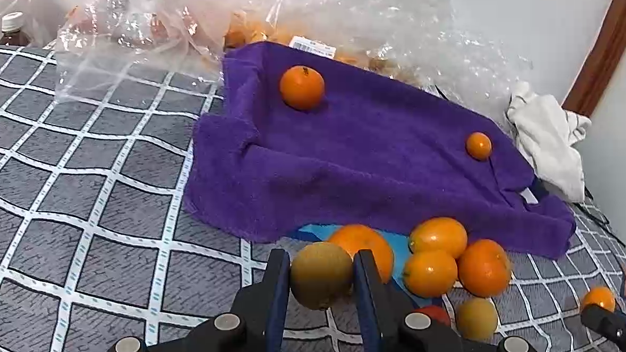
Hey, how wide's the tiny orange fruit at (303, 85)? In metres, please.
0.042 m or so.

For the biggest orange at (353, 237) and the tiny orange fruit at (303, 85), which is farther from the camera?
The tiny orange fruit is farther.

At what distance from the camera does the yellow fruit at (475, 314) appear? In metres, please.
0.164 m, roughly.

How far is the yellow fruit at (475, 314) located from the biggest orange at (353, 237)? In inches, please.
3.5 in

